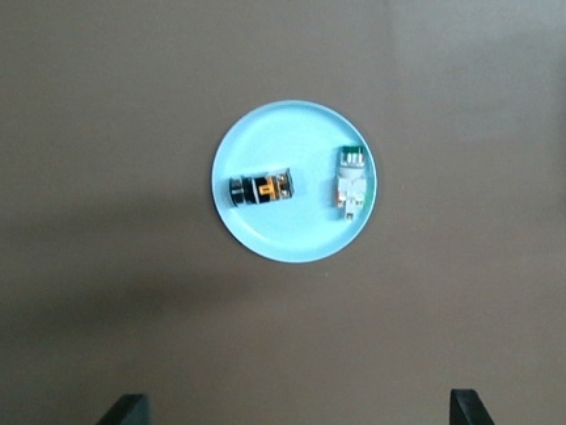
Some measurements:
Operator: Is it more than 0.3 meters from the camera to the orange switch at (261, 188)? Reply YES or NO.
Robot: YES.
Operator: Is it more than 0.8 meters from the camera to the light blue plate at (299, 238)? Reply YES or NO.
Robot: NO.
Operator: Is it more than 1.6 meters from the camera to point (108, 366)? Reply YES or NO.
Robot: NO.
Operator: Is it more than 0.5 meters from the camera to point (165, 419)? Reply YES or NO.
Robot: YES.
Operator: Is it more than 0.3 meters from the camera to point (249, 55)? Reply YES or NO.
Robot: YES.
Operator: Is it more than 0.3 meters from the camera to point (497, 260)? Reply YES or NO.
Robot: YES.
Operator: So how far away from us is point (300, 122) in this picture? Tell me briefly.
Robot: Looks like 0.569 meters.
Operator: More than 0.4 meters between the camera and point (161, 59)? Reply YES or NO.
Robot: YES.
